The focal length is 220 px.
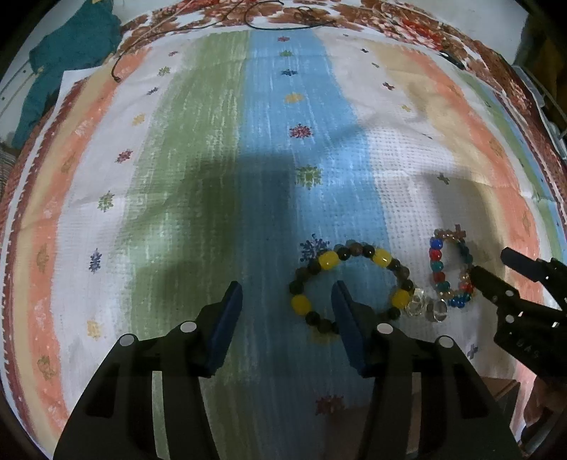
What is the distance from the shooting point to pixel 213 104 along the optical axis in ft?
0.634

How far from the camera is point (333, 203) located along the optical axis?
0.159 m

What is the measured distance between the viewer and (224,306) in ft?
0.304

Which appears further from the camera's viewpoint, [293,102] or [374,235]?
[293,102]

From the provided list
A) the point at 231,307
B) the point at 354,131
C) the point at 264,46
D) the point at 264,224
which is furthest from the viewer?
the point at 264,46

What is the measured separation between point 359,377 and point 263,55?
381 millimetres

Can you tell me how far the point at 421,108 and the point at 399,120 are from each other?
0.065 meters

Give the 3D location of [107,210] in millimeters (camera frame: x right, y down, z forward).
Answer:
(-163, -21, 146)

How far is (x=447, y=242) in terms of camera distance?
15.2 cm

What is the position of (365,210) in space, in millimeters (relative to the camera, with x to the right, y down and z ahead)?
(60, -18, 158)

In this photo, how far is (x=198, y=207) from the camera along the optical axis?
0.152 metres

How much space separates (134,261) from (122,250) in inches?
0.67

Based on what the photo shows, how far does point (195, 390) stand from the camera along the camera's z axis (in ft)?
0.157

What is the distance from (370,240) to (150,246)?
6.43 inches

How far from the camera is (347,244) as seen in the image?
150 millimetres

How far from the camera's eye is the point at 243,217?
152 millimetres

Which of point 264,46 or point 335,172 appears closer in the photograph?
point 335,172

